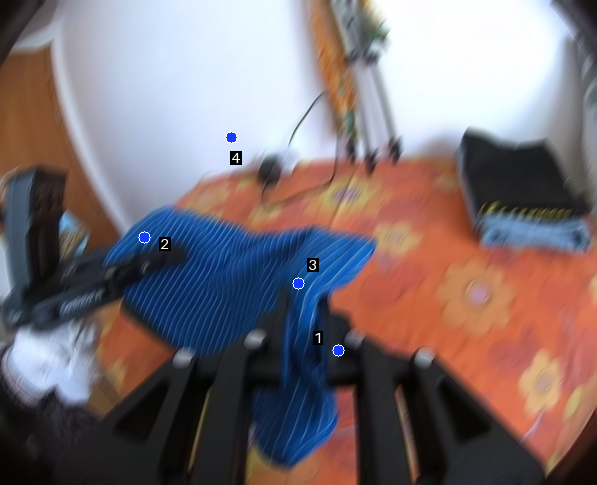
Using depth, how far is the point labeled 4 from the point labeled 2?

Approximately 0.584 meters.

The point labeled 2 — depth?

Approximately 0.155 meters.

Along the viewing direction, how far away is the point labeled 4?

Approximately 0.644 meters.

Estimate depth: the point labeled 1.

Approximately 0.072 meters.

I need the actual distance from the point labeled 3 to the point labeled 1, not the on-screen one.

Approximately 0.041 meters.

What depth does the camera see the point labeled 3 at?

Approximately 0.107 meters.

